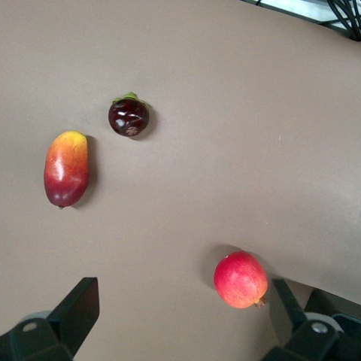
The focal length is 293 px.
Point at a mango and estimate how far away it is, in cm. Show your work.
Pixel: (66, 168)
Edges: (66, 131), (66, 206)
Size in the image = 206 - 131 = 75 px
Real size ≈ 11.7 cm
Distance = focal length × real size / size in the image = 293 × 11.7 / 75 = 45.7 cm
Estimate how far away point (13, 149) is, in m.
0.504
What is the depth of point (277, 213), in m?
0.463
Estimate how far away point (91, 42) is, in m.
0.481
